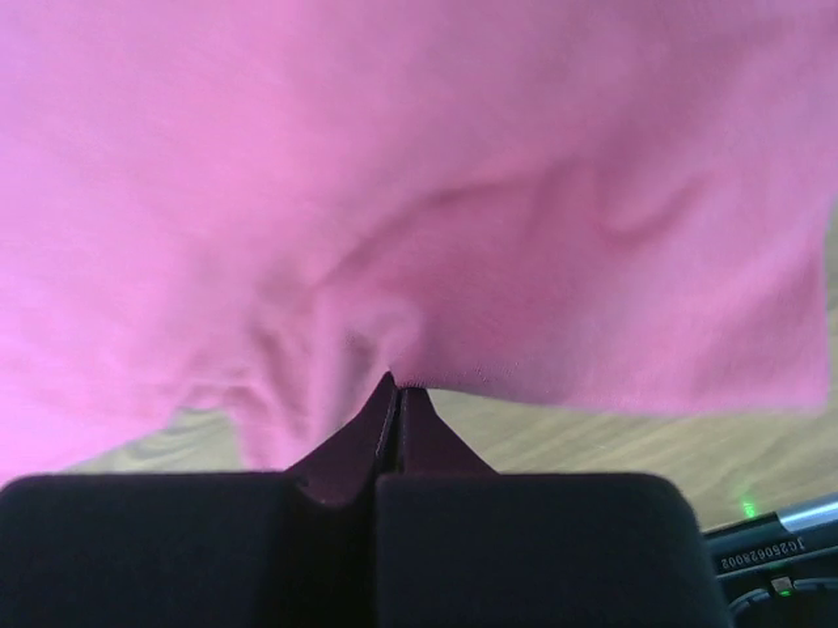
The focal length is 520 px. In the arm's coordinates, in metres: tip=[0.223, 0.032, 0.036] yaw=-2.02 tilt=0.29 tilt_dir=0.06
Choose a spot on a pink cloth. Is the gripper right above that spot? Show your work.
Pink cloth: at (271, 203)
Going straight down, the gripper lands at: (412, 339)
Offset right in the image ≈ -0.040 m
Offset up in the image ≈ 0.044 m
Image right, in the arm's axes = (cos(yaw), sin(yaw)) = (cos(-2.02), sin(-2.02)) = (-0.434, -0.901)
Image up, in the arm's axes = (-sin(yaw), cos(yaw)) = (0.901, -0.434)
Move = offset right × image right + offset up × image up = -0.040 × (-0.434, -0.901) + 0.044 × (0.901, -0.434) = (0.057, 0.017) m
Target = tip + move = (0.223, 0.032) + (0.057, 0.017) = (0.280, 0.049) m
Length of the move = √(0.057² + 0.017²) = 0.059 m
Lined up (within 0.02 m)? 0.059 ≥ 0.02, so no
